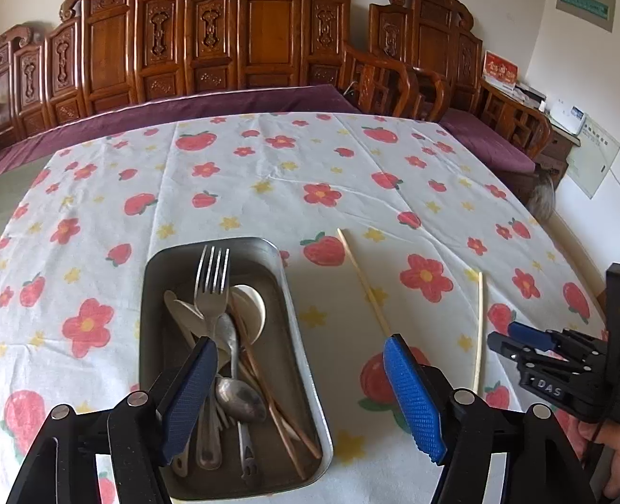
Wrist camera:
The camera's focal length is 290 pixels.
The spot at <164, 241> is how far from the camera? Roughly 31.7 cm.
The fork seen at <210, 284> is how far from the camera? Roughly 22.6 cm.
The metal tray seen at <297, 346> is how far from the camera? Roughly 20.5 cm.
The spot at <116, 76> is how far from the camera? Roughly 85.9 cm.
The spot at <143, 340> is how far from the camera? Roughly 18.4 cm.
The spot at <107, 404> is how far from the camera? Roughly 18.3 cm.
